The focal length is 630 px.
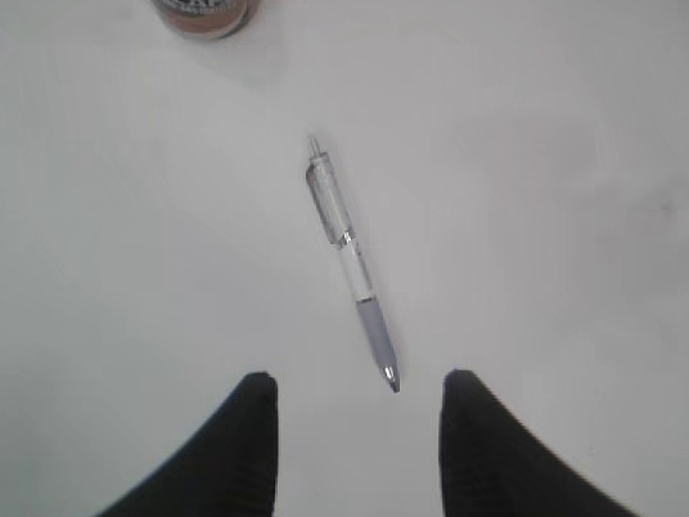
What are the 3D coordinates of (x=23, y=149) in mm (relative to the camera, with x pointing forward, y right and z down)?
(331, -166, -56)

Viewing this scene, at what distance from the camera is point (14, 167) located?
0.331 m

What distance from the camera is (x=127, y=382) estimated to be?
339 mm

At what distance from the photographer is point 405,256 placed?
1.173 feet

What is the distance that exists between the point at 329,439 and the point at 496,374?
10.2 cm

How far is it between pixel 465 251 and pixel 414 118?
0.266 ft

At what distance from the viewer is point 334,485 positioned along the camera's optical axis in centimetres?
35.4

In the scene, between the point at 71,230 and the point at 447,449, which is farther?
the point at 71,230

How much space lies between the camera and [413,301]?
1.176 ft

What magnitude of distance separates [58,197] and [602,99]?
1.019 feet

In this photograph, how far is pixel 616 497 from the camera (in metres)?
0.377

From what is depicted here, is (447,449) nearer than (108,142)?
Yes

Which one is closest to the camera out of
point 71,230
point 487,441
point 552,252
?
point 487,441

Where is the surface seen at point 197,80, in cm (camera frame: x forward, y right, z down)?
(34.2, -7.9, -9.6)

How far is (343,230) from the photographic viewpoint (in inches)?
13.64

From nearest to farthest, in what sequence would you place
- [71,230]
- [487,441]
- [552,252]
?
[487,441]
[71,230]
[552,252]

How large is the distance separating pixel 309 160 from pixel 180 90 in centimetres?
7.8

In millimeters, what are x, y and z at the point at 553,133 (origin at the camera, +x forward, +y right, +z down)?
(369, 122, -73)

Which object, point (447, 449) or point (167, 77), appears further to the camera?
point (167, 77)

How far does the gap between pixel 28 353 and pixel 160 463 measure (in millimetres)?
89

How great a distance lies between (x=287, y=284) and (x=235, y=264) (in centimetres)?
3.0

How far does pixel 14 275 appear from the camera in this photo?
0.331 meters

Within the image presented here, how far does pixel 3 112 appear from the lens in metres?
0.330
